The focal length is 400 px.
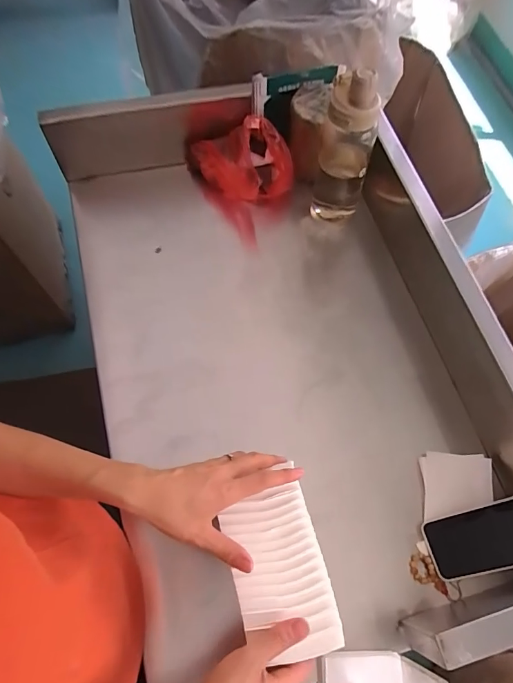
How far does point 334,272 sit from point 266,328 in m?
0.163

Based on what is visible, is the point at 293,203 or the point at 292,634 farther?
the point at 293,203

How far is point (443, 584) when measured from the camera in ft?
1.446

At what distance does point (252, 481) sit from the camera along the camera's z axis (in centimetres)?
39.9

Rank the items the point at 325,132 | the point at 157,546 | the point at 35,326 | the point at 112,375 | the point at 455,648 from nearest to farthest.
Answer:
the point at 455,648 < the point at 157,546 < the point at 112,375 < the point at 325,132 < the point at 35,326

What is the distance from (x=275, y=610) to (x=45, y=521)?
240 mm

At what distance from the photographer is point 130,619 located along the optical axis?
37.9 cm

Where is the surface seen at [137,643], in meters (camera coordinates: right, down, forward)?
(-0.126, 0.320, 0.382)

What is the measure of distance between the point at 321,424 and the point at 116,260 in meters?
0.442

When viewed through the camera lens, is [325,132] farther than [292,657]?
Yes

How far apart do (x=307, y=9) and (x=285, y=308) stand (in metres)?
0.609

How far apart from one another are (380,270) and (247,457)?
0.427 m

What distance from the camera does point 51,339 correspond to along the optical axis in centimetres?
164.2

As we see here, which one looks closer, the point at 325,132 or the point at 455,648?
the point at 455,648

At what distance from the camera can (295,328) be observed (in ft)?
2.153

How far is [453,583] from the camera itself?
0.447 meters

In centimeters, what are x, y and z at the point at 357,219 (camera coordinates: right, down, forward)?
(18.1, -20.5, 74.6)

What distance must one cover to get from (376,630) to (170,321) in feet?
1.697

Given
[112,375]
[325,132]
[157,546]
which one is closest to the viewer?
[157,546]

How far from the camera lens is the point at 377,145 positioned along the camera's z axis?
698mm

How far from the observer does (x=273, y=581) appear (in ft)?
1.220

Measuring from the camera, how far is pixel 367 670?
38.4 cm

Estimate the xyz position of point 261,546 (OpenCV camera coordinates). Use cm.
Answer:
(0.6, 21.8, 39.1)
